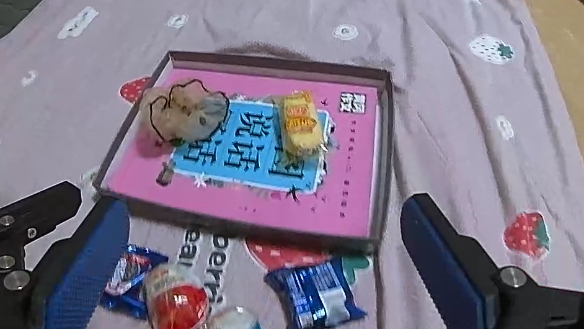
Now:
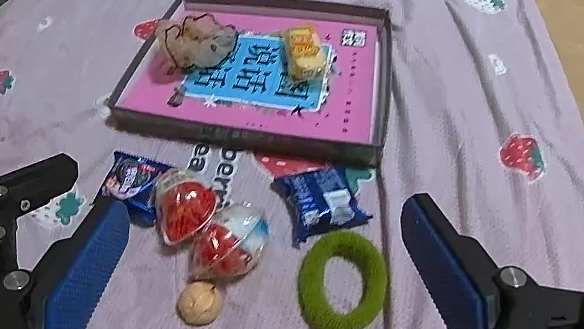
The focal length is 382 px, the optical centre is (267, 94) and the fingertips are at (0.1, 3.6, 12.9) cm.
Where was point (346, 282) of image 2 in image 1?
out of view
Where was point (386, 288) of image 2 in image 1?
out of view
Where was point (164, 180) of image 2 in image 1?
[154, 281]
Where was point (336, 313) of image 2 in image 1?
out of view
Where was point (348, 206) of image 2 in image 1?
[343, 306]
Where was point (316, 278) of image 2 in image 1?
out of view
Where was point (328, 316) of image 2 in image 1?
out of view
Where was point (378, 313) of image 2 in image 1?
out of view
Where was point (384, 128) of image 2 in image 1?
[383, 210]
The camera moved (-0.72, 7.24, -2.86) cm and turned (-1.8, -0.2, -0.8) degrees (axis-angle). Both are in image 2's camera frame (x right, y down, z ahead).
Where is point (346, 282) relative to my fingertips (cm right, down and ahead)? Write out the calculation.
In image 1: out of view, so can't triangulate
Depth by eye ≈ 27.6 cm
Right of the camera ≈ 6.4 cm
Down from the camera ≈ 15.1 cm
From the fingertips = (right, down, depth) - fingertips = (6.4, 15.1, 27.6) - (0.1, 3.6, 12.9) = (6.3, 11.5, 14.7) cm
Between the fingers? no
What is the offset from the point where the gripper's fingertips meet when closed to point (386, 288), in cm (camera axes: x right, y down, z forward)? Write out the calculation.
In image 1: out of view, so can't triangulate
Depth by eye ≈ 26.0 cm
Right of the camera ≈ 9.3 cm
Down from the camera ≈ 15.1 cm
From the fingertips = (right, down, depth) - fingertips = (9.3, 15.1, 26.0) - (0.1, 3.6, 12.9) = (9.2, 11.5, 13.1) cm
Between the fingers? no
